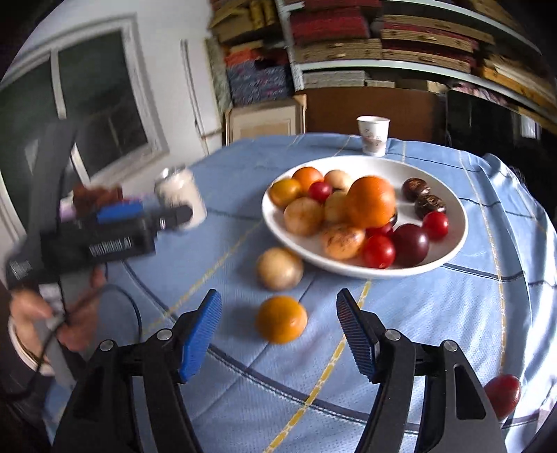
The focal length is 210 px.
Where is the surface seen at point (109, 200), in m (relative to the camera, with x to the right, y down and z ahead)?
(-0.601, -0.130, 0.568)

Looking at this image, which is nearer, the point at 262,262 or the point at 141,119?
the point at 262,262

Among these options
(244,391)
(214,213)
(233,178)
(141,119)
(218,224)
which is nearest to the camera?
(244,391)

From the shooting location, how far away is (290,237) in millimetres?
226

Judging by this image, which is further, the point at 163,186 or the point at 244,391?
the point at 163,186

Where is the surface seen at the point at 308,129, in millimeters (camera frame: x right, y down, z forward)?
(183, -698, 1253)

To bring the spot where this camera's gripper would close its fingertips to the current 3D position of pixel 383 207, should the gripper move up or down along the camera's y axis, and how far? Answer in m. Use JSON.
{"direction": "up", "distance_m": 0.061}

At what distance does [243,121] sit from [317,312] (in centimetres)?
154.4

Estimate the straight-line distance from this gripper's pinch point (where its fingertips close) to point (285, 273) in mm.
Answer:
54

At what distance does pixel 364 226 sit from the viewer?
7.04 inches

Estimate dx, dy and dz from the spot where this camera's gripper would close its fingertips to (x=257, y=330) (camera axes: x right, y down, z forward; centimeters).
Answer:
(-2.1, 4.2, 4.0)

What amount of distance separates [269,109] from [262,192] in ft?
3.92

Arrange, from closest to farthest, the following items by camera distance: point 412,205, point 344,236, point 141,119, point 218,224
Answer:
point 344,236
point 412,205
point 218,224
point 141,119

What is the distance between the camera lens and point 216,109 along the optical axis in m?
1.40

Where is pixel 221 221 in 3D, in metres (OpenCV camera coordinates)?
(-0.086, -0.023, 0.310)

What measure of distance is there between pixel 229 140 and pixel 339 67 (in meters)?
0.97

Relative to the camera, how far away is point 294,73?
42.65 inches

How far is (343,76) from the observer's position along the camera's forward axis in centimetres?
99.0

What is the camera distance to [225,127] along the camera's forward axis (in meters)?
1.48

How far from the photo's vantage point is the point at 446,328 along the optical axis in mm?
129

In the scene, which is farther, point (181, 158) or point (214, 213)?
point (181, 158)

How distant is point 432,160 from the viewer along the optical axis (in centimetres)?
38.0

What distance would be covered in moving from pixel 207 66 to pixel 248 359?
5.888ft

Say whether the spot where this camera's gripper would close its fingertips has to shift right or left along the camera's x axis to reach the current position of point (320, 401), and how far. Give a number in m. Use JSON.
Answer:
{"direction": "right", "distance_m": 0.027}

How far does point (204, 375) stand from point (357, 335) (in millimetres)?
129

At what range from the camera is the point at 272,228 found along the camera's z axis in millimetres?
210

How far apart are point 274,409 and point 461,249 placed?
0.830 feet
